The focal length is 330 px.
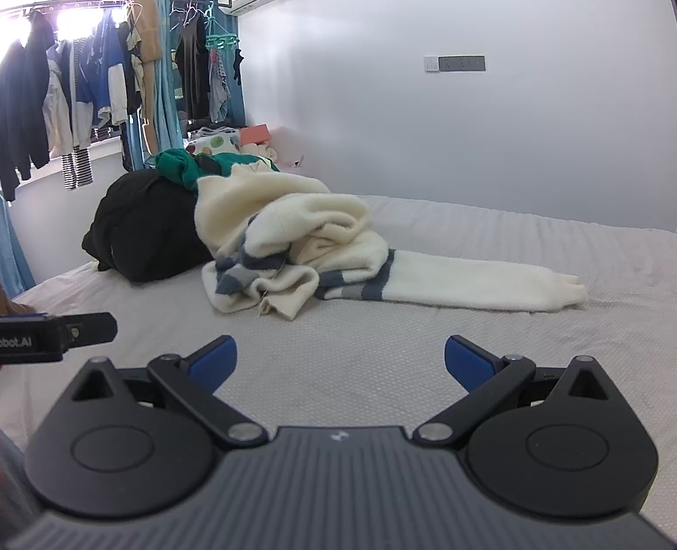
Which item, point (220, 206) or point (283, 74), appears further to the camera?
point (283, 74)

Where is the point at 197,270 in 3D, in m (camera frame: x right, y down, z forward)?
(-0.322, -0.009, 0.700)

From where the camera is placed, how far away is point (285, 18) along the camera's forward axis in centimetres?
178.9

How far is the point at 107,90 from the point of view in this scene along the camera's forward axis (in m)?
1.070

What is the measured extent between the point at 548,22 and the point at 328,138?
159.1 centimetres

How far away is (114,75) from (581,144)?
2333 mm

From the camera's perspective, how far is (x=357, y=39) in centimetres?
164.3

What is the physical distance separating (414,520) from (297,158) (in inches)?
95.38

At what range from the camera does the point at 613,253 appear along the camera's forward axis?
558mm

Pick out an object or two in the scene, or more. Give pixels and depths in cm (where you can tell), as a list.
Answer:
- black garment [148,226]: 63.9 cm
- bed [555,362]
- crumpled cream sweater [284,222]: 59.1 cm
- rail [66,2]

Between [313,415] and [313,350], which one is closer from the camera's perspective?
[313,415]

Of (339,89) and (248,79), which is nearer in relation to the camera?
(339,89)

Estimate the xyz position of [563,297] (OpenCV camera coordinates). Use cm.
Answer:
(35.8, 3.8, 43.0)

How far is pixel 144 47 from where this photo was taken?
1172 mm

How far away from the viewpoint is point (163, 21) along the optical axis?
1226 mm

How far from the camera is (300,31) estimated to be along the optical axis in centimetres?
179.1

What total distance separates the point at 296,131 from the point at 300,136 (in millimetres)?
62

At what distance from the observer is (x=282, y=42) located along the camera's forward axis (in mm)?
1894
